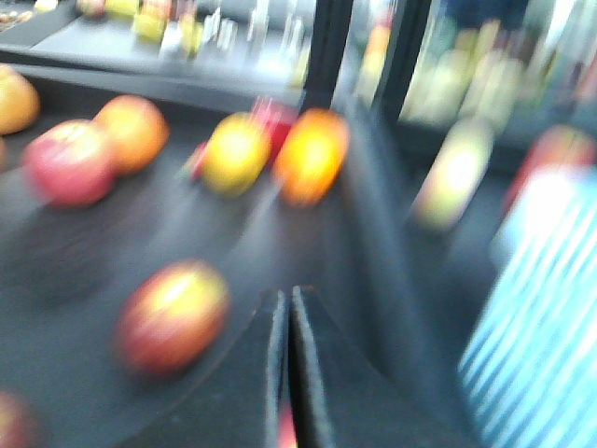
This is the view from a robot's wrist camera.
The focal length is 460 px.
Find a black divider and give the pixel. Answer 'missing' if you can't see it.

(372, 215)

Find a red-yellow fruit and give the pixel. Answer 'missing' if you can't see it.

(172, 316)

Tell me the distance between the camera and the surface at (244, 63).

131.1 centimetres

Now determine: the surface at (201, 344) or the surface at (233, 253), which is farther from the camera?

The surface at (233, 253)

